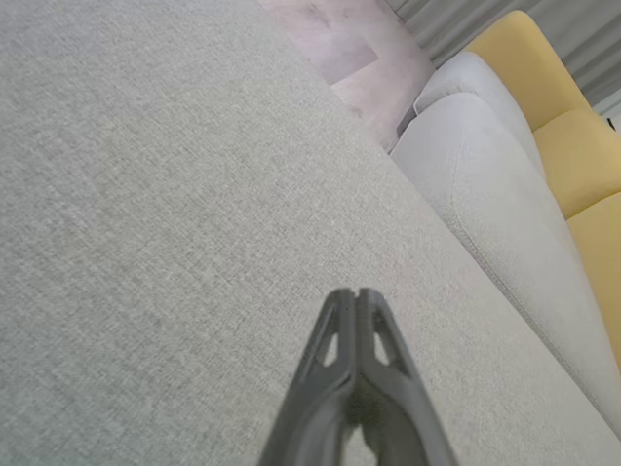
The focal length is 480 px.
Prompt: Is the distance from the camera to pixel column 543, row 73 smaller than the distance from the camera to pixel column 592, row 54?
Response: yes

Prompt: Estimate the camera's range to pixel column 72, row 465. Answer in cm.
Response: Roughly 12.5 cm from the viewpoint.

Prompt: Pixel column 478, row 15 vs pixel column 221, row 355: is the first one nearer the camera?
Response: no

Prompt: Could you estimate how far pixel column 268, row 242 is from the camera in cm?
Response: 22.1 cm, roughly.

